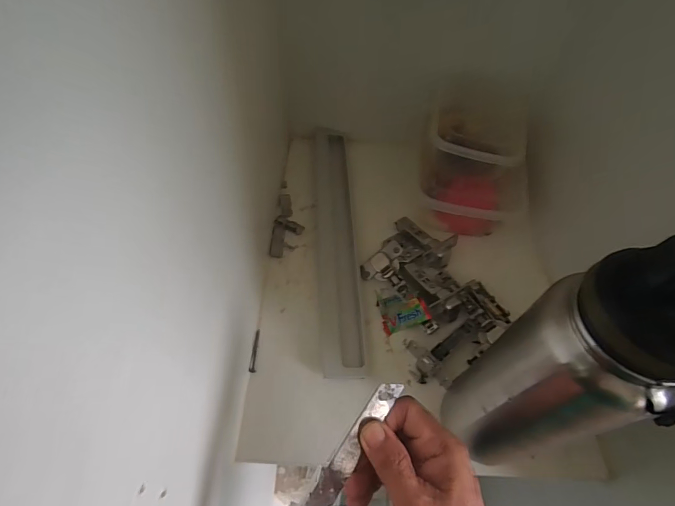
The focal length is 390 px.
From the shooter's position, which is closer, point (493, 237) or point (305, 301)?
point (305, 301)

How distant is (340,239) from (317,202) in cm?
7.5

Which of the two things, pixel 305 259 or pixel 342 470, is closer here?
pixel 342 470

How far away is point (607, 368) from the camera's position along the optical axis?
0.202 m

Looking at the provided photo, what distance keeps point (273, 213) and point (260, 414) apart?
26.3cm

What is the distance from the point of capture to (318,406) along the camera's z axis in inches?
16.26

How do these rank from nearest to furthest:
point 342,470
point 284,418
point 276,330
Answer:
point 342,470
point 284,418
point 276,330

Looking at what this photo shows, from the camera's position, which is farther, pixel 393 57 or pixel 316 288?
pixel 393 57

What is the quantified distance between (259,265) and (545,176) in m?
0.384

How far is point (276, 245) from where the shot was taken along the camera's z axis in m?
0.513

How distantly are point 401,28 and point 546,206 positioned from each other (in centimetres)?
31.2

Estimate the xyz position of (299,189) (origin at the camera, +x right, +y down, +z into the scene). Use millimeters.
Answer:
(-56, -92, 572)

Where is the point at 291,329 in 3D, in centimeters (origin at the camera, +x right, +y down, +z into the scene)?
(-5.4, 8.9, 45.6)

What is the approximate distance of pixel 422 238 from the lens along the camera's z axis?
1.674 ft

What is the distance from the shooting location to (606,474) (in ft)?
1.248

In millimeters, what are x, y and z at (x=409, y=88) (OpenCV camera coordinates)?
(108, -246, 584)

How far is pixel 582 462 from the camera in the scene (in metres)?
0.389

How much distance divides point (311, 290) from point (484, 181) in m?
0.260

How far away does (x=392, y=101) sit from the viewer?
1.965 ft

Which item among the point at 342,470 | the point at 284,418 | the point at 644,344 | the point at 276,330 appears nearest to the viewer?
the point at 644,344

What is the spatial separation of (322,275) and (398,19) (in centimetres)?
36.6

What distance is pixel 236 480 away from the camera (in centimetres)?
37.6

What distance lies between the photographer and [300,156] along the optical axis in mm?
609
